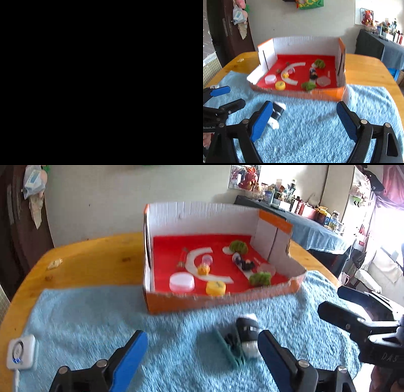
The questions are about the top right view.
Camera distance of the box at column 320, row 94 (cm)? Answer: The camera is 22.1 centimeters from the box at column 320, row 94.
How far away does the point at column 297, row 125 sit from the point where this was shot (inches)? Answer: About 7.6 inches.
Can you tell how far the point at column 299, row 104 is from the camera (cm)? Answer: Roughly 23.3 centimeters.
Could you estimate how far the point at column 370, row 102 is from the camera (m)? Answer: I'd say 0.209 meters.
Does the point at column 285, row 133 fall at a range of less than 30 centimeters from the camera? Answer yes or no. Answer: yes
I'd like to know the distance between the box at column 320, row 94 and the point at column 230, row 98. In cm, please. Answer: I get 30.0 centimeters.
